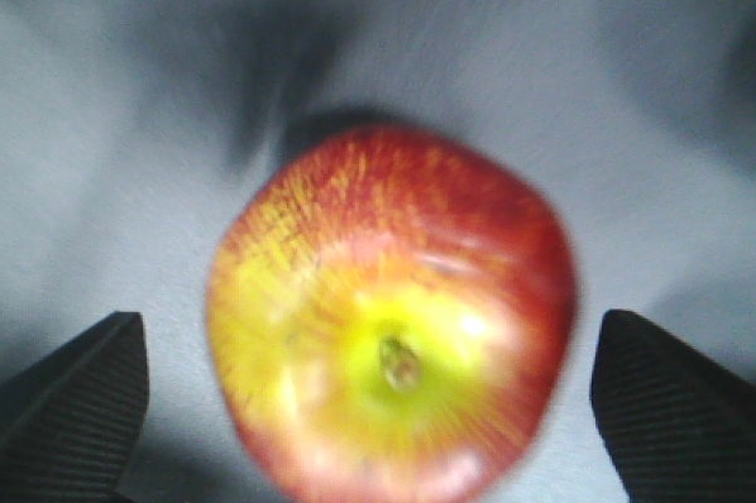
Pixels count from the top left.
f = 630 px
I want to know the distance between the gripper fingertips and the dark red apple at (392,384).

From the fingertips, the distance to the dark red apple at (392,384) comes to 0.5 inches.

